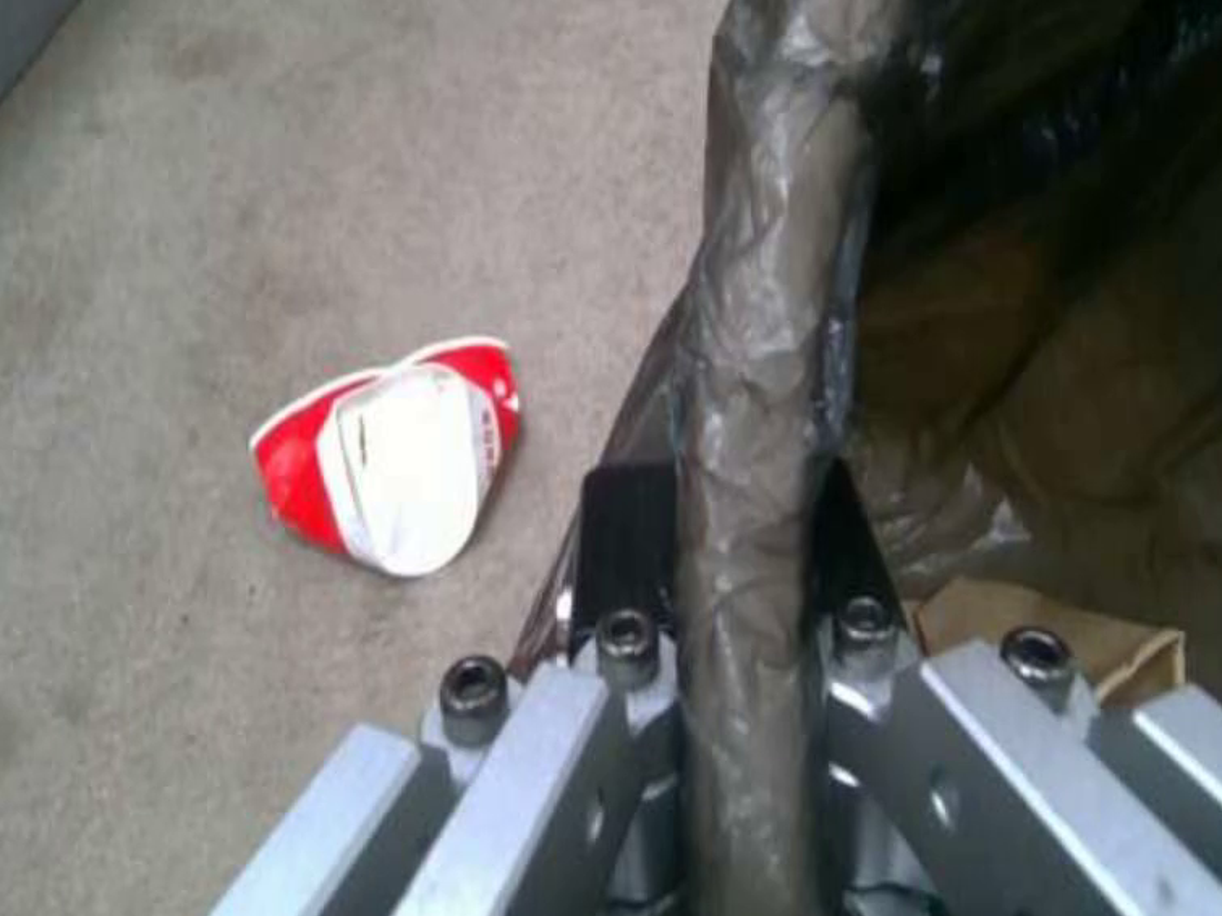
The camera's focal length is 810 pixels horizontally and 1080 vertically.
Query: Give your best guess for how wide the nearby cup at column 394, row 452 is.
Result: ~144 millimetres.
